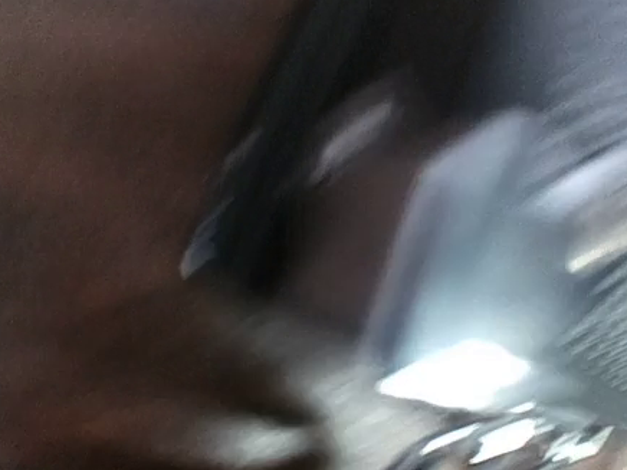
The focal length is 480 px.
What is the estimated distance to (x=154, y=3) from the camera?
75 millimetres

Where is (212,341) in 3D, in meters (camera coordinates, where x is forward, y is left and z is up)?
(0.085, 0.019, -0.019)

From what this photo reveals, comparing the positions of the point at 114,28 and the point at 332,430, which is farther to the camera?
the point at 332,430

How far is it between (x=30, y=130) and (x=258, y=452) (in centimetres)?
7.4

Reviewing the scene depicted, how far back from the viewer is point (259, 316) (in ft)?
0.292

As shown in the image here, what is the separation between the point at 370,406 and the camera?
102mm

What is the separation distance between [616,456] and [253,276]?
0.179 meters

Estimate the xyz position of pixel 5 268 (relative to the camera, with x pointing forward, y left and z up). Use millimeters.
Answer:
(69, 51, -4)

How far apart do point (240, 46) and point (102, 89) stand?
26mm

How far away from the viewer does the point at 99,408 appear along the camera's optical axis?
7.7cm

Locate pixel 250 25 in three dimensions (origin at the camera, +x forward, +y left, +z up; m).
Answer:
(0.083, 0.012, 0.039)

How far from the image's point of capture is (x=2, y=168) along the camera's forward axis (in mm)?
67

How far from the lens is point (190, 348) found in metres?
0.084

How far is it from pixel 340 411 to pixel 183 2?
87mm

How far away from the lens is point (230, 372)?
0.286 feet

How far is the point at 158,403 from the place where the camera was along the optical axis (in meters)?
0.082

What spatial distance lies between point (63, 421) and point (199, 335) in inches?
1.18

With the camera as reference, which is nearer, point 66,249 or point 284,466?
point 66,249

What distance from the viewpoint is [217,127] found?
8.3cm

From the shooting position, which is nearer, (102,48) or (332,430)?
(102,48)
